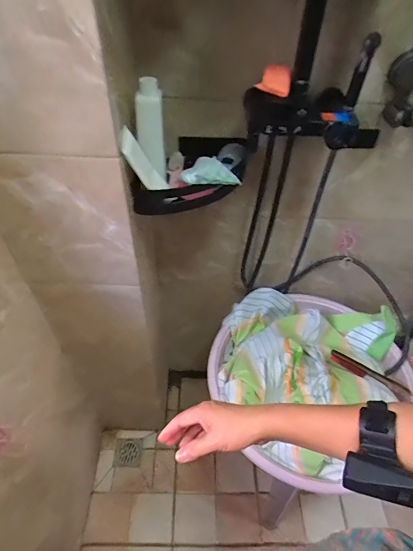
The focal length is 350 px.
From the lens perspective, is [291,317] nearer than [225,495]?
Yes

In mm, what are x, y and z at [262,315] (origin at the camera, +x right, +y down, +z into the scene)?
(167, 118, 1023)

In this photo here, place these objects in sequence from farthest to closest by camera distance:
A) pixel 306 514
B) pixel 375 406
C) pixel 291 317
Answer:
pixel 306 514, pixel 291 317, pixel 375 406

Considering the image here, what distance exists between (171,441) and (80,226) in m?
0.404

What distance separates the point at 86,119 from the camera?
19.81 inches

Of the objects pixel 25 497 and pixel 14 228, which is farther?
pixel 25 497

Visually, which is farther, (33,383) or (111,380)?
(111,380)

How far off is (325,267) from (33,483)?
0.976 m

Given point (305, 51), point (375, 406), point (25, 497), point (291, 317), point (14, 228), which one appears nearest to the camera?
point (375, 406)

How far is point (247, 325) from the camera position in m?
1.011

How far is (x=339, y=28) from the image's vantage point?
603mm

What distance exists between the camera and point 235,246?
3.262ft

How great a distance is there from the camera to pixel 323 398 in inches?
32.36

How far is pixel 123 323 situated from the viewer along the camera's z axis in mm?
864

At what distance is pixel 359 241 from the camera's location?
1004 mm

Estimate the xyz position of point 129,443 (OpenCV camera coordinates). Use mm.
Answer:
(-306, 663, 1370)

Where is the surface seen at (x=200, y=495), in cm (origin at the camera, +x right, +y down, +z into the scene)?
(-2.3, 80.2, 126.5)

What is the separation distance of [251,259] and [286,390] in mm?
388

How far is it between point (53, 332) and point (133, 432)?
0.697m

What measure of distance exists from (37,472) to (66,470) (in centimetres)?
25.0

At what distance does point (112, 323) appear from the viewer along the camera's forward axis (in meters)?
0.863

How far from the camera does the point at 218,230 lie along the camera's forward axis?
0.950 m

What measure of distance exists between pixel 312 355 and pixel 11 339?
2.346 feet
